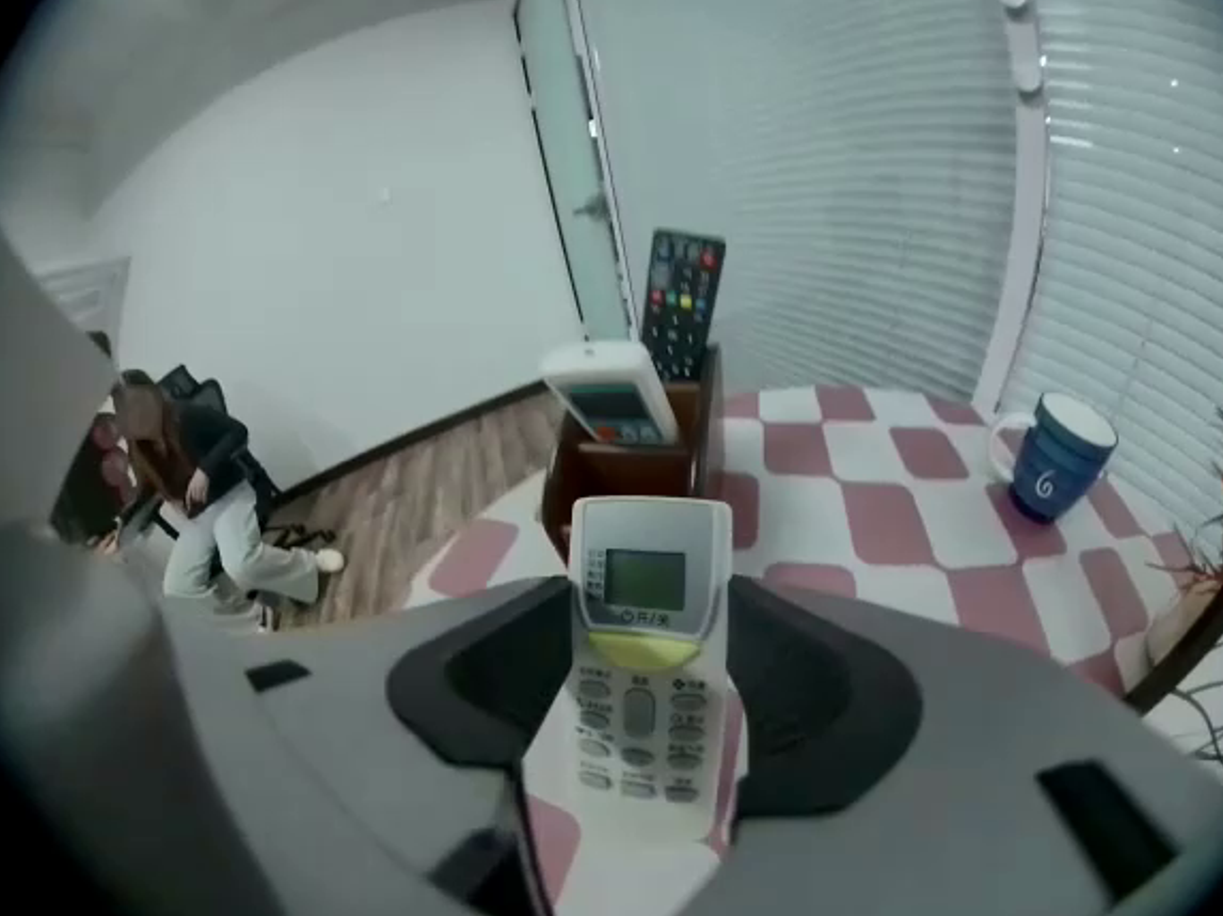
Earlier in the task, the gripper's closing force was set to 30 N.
Could you work out the distance between the black remote at (x=684, y=306) and the dark brown container at (x=588, y=470) (centimeters)? Tell me briefly.
Answer: Somewhere around 13.4 centimeters.
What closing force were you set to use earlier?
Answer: 30 N
Hey, how wide's the black remote at (x=684, y=306) (centimeters)? Tell me briefly.
Answer: roughly 4.7 centimeters
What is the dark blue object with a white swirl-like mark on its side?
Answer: A mug
Next: overall length of the black remote at (x=684, y=306). Use centimeters. Tell me briefly.
Answer: I'd put the black remote at (x=684, y=306) at 10.4 centimeters.
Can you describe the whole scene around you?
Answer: My gripper is at a table with a pink and white checked cover, holding a white remote in front of a brown holder with two more remotes in it. A blue mug stands to the right near window blinds. In the background to the left, a person is sitting by a plain white wall on a wood-look floor.
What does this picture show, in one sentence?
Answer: A gripper holds a remote control over a checked tabletop, with a remote holder and a mug nearby and a seated person in the background.
